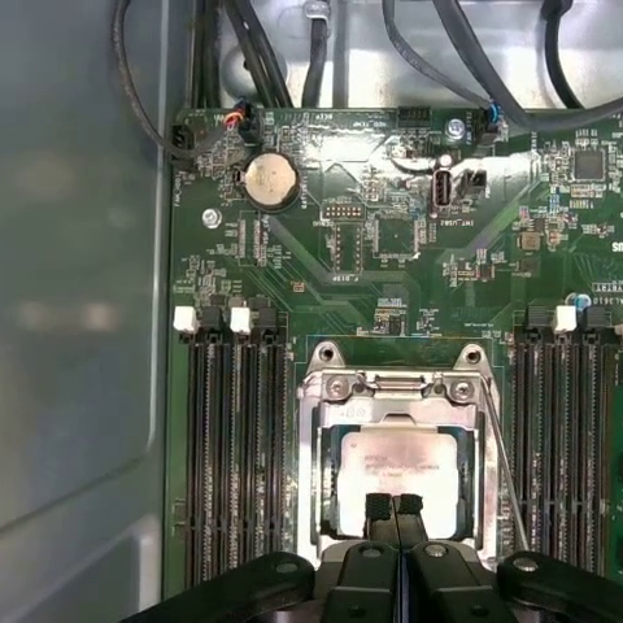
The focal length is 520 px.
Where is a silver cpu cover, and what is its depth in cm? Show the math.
Location: (392, 431)
Opposite edges: (301, 451), (498, 453)
Apparent span = sqrt((498 - 301)**2 + (453 - 451)**2) = 197 px
Physical span ~ 7.5 cm
Depth = focal length * physical span / apparent span = 520 * 7.5 / 197 = 19.8 cm
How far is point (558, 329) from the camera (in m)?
0.179
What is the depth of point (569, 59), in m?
0.212
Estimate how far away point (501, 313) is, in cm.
19.7
